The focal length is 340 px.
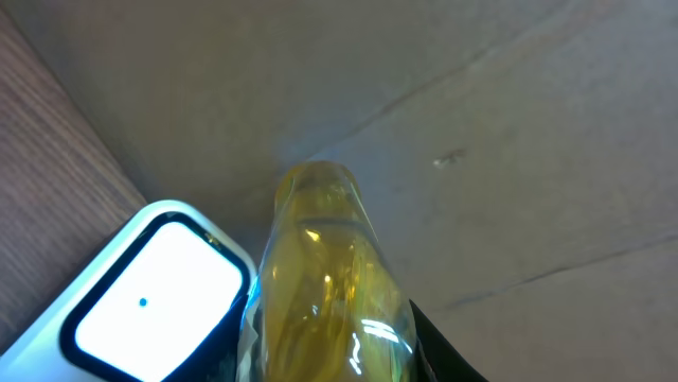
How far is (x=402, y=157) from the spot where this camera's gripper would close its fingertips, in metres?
0.14

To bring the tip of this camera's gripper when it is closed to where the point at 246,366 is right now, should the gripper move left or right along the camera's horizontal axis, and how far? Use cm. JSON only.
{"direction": "left", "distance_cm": 2.0}

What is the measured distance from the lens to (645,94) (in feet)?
0.56

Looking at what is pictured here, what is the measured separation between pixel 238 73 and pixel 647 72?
234mm

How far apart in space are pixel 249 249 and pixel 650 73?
0.909 ft

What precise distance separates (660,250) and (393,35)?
195mm

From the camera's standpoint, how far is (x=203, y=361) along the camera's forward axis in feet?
0.20

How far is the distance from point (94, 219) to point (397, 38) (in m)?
0.24

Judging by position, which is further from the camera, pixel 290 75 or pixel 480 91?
pixel 290 75

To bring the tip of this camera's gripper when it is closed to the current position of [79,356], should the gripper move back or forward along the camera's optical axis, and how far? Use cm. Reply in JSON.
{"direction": "forward", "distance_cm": 5.3}

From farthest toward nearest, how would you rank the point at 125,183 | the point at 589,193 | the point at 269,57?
1. the point at 125,183
2. the point at 269,57
3. the point at 589,193

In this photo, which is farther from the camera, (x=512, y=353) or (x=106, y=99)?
(x=106, y=99)

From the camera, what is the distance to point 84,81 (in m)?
0.29

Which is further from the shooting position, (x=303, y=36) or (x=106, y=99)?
(x=106, y=99)

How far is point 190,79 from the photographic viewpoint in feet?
0.83

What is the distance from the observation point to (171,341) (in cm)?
17.5

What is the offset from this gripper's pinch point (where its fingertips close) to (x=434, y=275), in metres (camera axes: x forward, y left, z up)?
(0.147, -0.070, -0.026)

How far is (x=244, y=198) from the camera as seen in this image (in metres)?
0.27

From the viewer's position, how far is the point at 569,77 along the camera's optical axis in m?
0.18

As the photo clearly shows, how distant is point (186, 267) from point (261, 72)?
0.13 m

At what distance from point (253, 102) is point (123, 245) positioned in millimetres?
124

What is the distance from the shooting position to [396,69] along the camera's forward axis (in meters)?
0.20

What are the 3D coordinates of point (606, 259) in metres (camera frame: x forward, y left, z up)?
(0.203, -0.162, -0.042)

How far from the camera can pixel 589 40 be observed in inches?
6.75

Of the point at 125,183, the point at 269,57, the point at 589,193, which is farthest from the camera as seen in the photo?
the point at 125,183

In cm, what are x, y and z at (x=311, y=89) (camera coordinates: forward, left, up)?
(22.5, 1.6, 6.5)

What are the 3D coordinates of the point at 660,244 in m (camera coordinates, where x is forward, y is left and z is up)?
(0.192, -0.183, -0.031)
